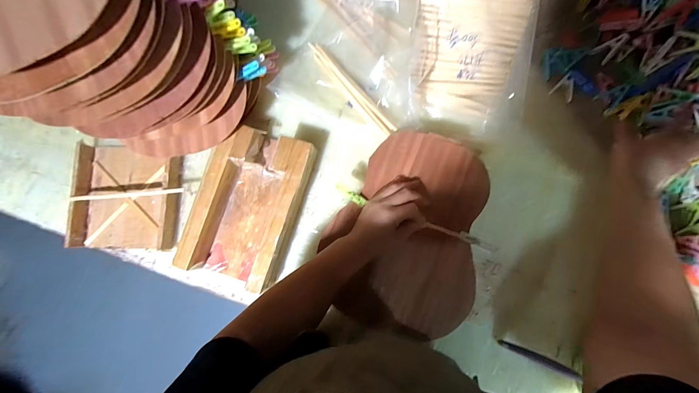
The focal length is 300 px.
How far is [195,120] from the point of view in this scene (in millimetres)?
470

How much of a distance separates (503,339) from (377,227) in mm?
306

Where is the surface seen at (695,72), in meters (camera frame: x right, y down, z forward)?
(0.558, -0.200, 0.479)

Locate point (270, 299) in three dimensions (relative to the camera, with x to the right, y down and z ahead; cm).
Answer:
(-10.0, 13.1, 37.7)

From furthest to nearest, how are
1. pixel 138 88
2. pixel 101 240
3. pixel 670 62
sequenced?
pixel 101 240 > pixel 670 62 > pixel 138 88

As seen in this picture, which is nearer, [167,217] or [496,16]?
[496,16]

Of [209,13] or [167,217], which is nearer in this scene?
[209,13]

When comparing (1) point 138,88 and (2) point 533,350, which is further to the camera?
(2) point 533,350

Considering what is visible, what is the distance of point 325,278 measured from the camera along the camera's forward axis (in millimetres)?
408

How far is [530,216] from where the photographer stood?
515 millimetres

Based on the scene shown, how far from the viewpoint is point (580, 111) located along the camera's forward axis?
0.53 m

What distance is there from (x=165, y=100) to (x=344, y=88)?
304 millimetres

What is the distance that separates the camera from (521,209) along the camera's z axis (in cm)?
51.9

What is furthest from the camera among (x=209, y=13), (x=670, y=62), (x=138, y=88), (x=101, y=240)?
(x=101, y=240)

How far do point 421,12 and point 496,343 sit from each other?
57.9 centimetres

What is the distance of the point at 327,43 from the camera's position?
0.58 metres

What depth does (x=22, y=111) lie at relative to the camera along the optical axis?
337 millimetres

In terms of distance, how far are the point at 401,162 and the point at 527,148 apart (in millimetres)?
232

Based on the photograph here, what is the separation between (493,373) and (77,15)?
2.385 ft

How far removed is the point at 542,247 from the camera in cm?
50.7

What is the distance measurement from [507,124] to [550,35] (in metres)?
0.19

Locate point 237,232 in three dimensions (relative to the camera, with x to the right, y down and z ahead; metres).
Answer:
(-0.210, 0.067, 0.556)

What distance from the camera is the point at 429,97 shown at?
554 mm
